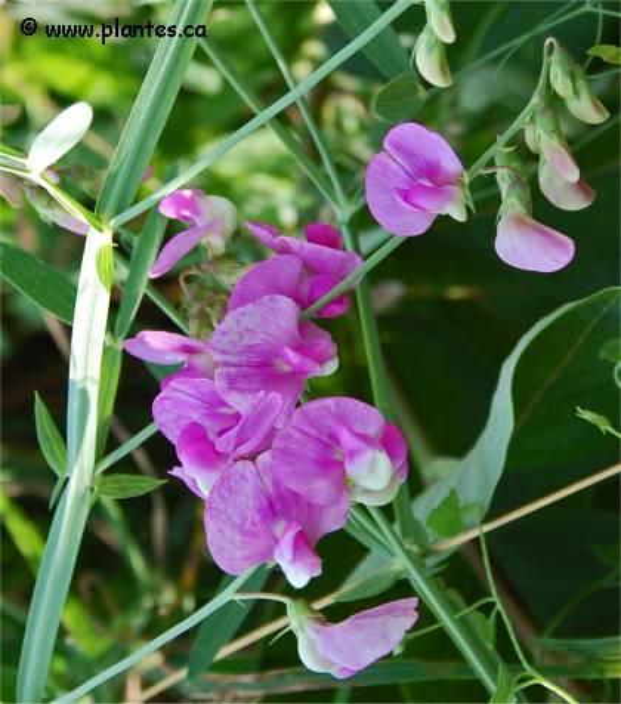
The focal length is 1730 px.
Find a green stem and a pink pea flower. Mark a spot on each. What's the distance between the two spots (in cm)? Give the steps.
Green stem: at (444, 610), depth ≈ 31.9 cm
Pink pea flower: at (266, 522), depth ≈ 29.3 cm
Offset across the image ≈ 3.7 cm
Depth offset = 31.9 − 29.3 = 2.6 cm
Distance = √(offset across the image² + depth offset²) = √(3.7² + 2.6²) = 4.5 cm
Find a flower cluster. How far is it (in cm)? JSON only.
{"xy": [268, 426], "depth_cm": 28.5}
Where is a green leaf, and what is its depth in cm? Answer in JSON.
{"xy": [222, 626], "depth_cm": 35.0}
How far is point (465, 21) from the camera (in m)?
0.452
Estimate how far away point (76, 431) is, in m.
0.314
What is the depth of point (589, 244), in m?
0.434
